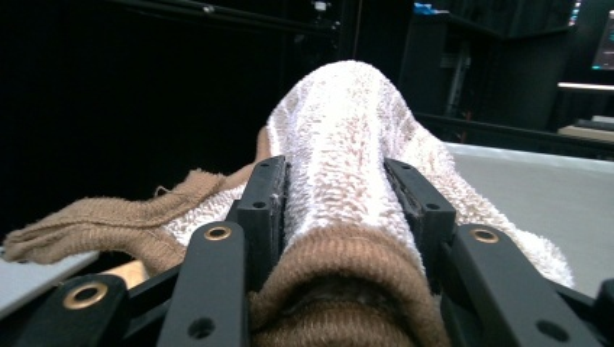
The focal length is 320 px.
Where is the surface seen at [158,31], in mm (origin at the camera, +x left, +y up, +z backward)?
(457, 447, -970)

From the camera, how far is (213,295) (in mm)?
56

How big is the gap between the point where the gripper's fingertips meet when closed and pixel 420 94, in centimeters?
149.4

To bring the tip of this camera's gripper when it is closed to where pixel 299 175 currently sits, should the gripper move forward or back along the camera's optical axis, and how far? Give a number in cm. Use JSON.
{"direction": "back", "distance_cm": 1.9}

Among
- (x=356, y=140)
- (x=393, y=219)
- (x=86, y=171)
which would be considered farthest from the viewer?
(x=86, y=171)

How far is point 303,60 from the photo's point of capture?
1.42 metres

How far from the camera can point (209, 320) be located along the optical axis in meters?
0.05

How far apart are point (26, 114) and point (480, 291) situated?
1087mm

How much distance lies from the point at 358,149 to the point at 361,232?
3.6 cm

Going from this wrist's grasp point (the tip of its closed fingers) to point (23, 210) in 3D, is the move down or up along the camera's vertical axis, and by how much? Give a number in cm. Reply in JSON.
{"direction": "down", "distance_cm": 9.2}

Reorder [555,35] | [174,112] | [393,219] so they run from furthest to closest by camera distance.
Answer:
[555,35] > [174,112] > [393,219]

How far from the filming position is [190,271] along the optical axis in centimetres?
6.2

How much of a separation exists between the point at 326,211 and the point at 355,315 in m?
0.02

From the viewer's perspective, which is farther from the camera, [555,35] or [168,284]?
[555,35]

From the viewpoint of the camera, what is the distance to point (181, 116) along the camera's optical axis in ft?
3.67

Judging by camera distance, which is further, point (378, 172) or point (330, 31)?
point (330, 31)

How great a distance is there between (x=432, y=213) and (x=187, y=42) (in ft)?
3.78

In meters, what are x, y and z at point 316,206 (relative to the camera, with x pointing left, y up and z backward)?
(-0.003, -0.008, -0.078)

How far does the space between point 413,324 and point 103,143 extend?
1111 mm

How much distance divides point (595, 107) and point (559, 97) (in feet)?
1.30

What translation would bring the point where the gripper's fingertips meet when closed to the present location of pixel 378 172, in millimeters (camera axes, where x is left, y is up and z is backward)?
(-12, 9, 20)

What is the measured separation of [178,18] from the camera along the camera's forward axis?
3.189 feet

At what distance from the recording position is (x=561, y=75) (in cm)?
123.7

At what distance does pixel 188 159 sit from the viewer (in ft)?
3.94

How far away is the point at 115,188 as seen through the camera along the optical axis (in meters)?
1.03

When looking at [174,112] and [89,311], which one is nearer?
[89,311]

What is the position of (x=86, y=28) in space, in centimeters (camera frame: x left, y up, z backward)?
(59.4, 39.7, -84.3)
